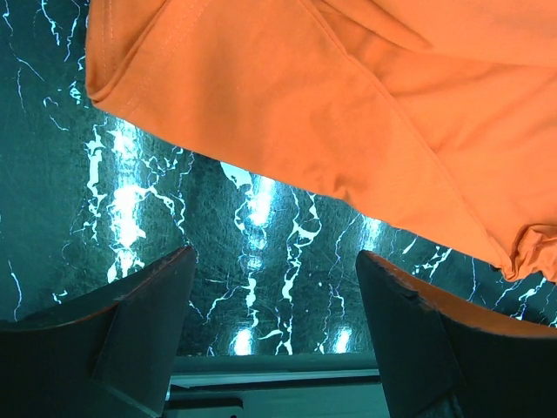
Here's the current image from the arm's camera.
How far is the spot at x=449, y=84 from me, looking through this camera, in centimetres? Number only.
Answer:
26.5
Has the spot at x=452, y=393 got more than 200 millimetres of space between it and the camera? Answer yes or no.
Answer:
No
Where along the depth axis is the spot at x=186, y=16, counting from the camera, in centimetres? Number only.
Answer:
20.6
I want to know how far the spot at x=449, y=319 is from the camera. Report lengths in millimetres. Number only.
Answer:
73
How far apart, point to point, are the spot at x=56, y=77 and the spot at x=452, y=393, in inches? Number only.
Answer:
10.3
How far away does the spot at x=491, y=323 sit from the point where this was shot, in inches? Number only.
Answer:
2.7
